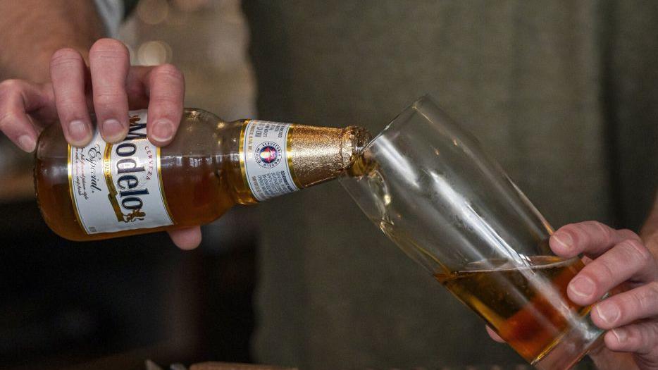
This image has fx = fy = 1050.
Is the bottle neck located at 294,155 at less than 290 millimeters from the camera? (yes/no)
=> No
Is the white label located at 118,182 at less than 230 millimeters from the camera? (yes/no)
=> No
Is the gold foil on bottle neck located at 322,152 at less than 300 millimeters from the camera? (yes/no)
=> No
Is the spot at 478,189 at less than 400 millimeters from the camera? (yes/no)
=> No
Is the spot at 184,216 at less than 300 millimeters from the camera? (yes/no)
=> No
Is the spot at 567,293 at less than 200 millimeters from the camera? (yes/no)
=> No
